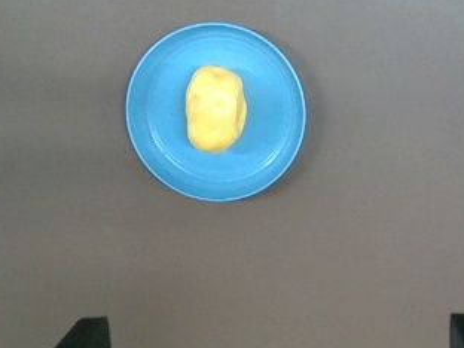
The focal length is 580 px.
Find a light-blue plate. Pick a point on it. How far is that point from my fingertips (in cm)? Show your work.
Where the fingertips would meet: at (281, 324), depth ~ 16.4 cm
Light-blue plate: at (234, 173), depth ~ 65.0 cm
Forward = object depth - fingertip depth = 65.0 - 16.4 = 48.6 cm
Right of the fingertips ~ -8.5 cm
Down from the fingertips ~ 0.5 cm
Straight-line distance = sqrt(forward**2 + right**2 + down**2) = sqrt(48.6**2 + (-8.5)**2 + 0.5**2) = 49.3 cm
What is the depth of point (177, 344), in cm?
69.7
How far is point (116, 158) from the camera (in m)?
0.663
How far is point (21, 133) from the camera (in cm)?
66.2
